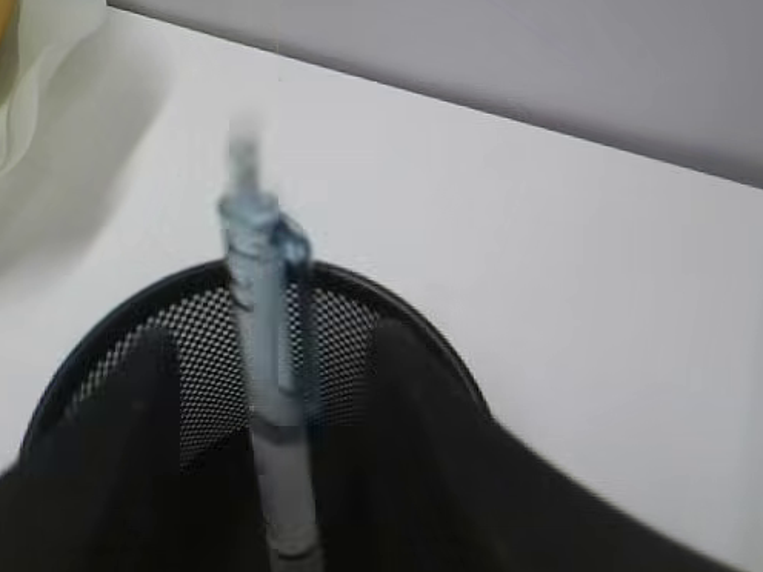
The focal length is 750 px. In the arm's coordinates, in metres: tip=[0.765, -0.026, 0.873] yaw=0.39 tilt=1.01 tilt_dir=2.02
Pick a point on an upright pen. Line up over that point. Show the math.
Upright pen: at (279, 408)
Where the gripper would land: (278, 404)
Gap right in the picture ≈ 0.000 m
Gap up in the picture ≈ 0.000 m
Picture right, in the arm's axes = (cos(yaw), sin(yaw)) = (cos(0.39), sin(0.39)) = (0.925, 0.380)
Picture up, in the arm's axes = (-sin(yaw), cos(yaw)) = (-0.380, 0.925)
Move = gap right × picture right + gap up × picture up = 0.000 × (0.925, 0.380) + 0.000 × (-0.380, 0.925) = (0.000, 0.000) m
New position = tip + move = (0.765, -0.026) + (0.000, 0.000) = (0.765, -0.026) m
Distance to move = √(0.000² + 0.000²) = 0.000 m
Lined up to begin with (within 0.02 m)? 0.000 < 0.02, so yes
